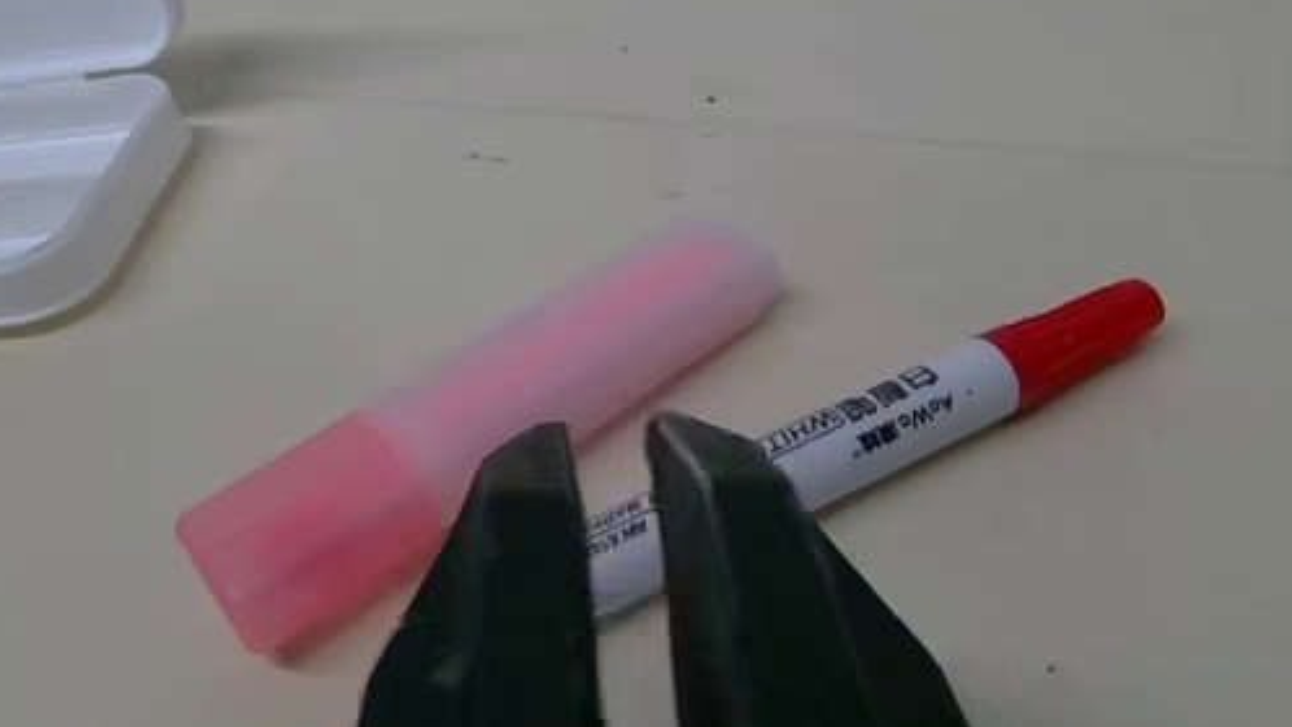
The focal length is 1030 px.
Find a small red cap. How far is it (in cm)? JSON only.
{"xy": [1057, 346], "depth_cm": 16.5}
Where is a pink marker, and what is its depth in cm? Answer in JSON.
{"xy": [312, 533], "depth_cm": 15.6}
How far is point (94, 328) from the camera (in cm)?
22.9
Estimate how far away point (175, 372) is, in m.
0.213
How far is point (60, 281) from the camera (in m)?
0.231
